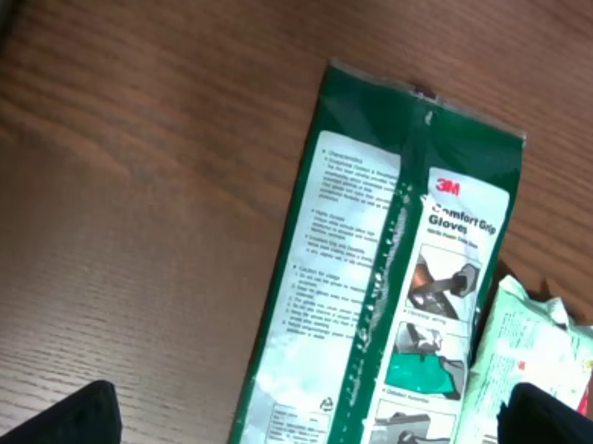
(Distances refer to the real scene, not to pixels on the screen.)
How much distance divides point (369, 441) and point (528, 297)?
0.137 meters

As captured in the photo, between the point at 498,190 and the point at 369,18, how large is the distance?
0.131 metres

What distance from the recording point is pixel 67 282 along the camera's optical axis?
262 mm

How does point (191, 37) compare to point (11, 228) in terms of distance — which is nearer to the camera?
point (11, 228)

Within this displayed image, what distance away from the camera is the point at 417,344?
286mm

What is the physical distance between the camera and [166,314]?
274 millimetres

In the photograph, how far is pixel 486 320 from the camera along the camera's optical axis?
30.8cm

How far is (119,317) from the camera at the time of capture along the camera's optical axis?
26.8 cm

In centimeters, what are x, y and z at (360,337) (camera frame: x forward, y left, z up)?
(28.4, -3.7, -6.7)

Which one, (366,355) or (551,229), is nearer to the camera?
(366,355)

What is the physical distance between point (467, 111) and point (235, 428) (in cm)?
24.2

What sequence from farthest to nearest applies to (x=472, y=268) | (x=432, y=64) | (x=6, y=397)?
(x=432, y=64) → (x=472, y=268) → (x=6, y=397)

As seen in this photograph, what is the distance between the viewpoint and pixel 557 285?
0.334 m

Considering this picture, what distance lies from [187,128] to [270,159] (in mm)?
50

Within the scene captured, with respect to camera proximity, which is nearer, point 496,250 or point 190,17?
point 190,17

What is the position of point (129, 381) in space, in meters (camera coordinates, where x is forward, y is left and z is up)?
(0.269, 0.091, -0.087)

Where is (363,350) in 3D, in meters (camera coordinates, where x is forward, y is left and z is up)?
(0.284, -0.039, -0.075)

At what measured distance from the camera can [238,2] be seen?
0.286m

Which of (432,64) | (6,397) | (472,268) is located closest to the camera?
(6,397)

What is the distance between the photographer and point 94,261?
0.266 metres

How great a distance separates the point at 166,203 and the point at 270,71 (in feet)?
0.319

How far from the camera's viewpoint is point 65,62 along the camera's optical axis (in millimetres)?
264

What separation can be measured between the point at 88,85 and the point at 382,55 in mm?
172
